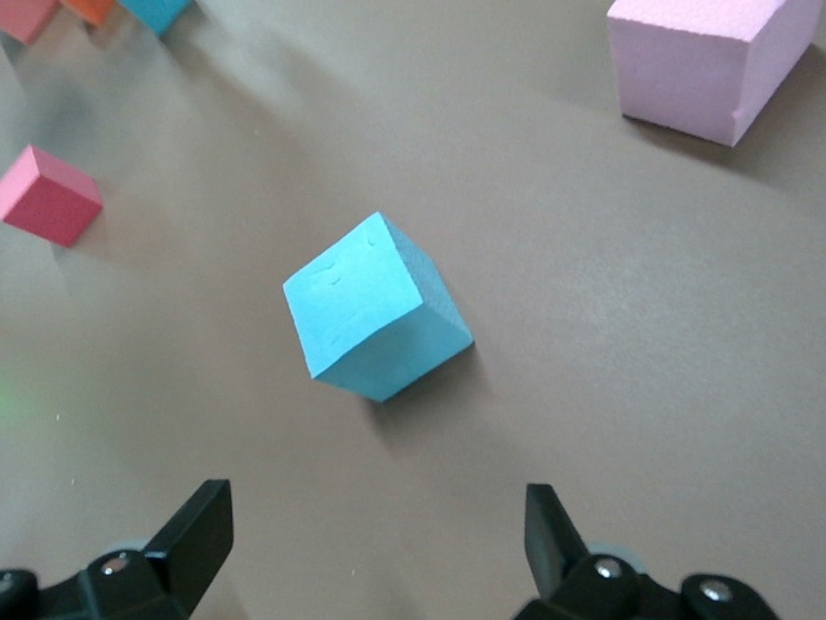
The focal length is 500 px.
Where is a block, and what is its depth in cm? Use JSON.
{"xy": [377, 319], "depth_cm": 22.2}
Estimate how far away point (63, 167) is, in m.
0.50
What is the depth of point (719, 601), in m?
0.09
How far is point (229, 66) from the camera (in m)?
0.47
